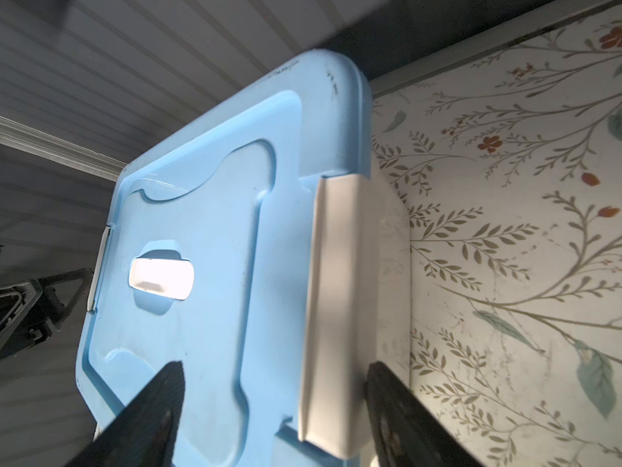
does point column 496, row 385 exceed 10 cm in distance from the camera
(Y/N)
Y
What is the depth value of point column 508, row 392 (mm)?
212 mm
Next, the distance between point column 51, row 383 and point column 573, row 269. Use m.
0.954 m
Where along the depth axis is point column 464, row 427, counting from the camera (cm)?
22.1 cm
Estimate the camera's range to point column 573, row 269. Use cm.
20.6 cm
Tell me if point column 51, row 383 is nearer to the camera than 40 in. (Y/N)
Y
